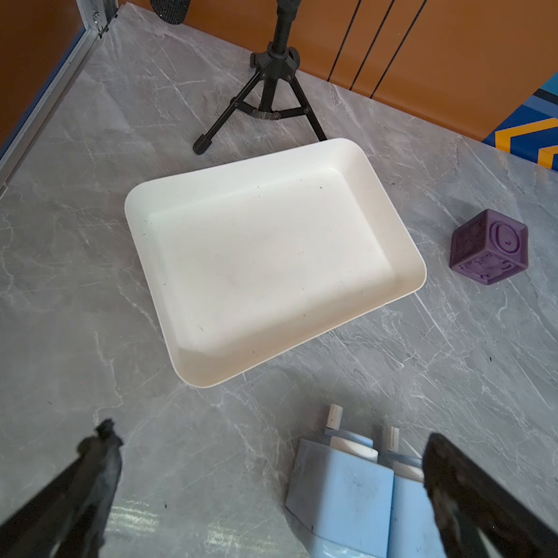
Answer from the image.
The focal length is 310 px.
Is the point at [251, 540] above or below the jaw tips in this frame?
below

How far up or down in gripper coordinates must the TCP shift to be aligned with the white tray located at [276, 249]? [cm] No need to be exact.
down 5 centimetres

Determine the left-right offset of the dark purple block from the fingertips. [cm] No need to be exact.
right 24 centimetres

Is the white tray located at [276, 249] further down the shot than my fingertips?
no

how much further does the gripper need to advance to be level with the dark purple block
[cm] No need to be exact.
approximately 26 centimetres

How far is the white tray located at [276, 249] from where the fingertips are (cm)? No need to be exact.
approximately 26 centimetres

